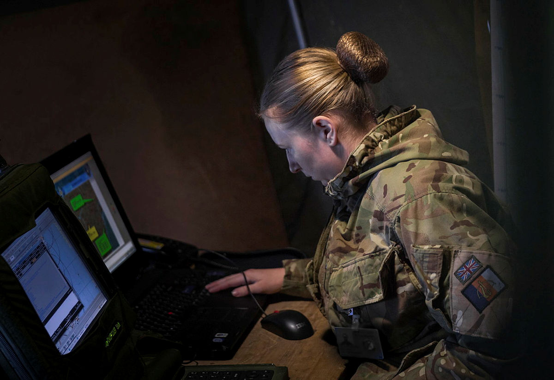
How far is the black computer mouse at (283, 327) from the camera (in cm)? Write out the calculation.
Edges: (261, 325), (312, 326)
Physical span ~ 11.7 cm
Apparent span = sqrt((312 - 261)**2 + (326 - 325)**2) = 51 px
Focal length ~ 550 px
Depth = focal length * physical span / apparent span = 550 * 11.7 / 51 = 126.2 cm
